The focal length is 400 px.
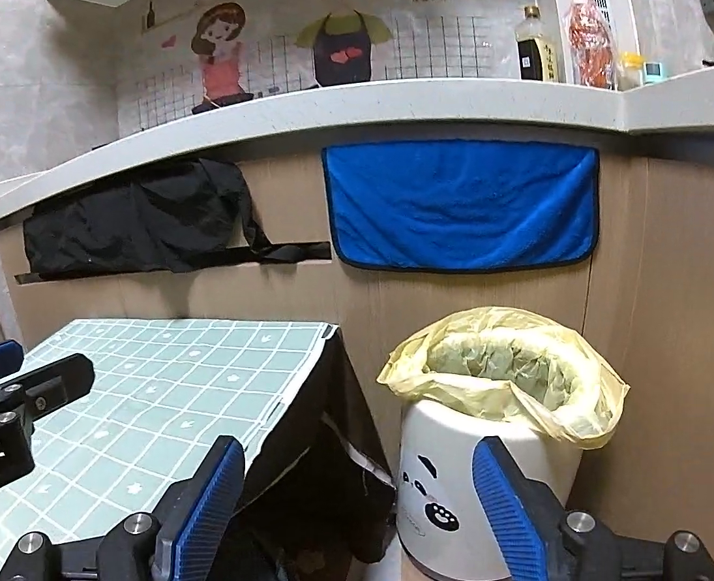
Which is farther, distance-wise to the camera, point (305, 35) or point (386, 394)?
point (305, 35)

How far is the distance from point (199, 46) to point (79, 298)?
85.9cm

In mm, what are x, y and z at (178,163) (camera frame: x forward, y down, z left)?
(559, -202, 273)

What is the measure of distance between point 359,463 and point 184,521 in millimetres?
582

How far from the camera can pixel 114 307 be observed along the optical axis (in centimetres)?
69.6

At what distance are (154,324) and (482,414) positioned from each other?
1.850 feet

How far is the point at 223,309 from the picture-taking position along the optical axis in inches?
24.94

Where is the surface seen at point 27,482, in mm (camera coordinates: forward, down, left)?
(273, 185, 344)

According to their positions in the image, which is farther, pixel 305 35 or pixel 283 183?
pixel 305 35

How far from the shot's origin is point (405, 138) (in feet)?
1.59

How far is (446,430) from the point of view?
0.35m

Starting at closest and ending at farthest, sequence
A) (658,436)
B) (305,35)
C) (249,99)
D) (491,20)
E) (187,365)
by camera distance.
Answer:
1. (658,436)
2. (187,365)
3. (491,20)
4. (305,35)
5. (249,99)

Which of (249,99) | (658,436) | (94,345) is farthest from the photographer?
(249,99)

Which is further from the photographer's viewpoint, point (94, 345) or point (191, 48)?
point (191, 48)

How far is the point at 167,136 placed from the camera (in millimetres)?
529

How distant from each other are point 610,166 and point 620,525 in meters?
0.47

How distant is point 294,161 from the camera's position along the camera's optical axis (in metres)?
0.53

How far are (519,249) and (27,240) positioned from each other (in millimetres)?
1002

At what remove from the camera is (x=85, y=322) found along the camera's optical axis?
0.69m

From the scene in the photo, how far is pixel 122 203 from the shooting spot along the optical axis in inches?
23.48

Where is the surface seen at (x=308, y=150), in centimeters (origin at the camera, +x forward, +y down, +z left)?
(51.8, -19.0, 6.4)

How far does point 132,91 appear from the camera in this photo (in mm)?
1129

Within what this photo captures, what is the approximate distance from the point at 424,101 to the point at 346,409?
451 mm
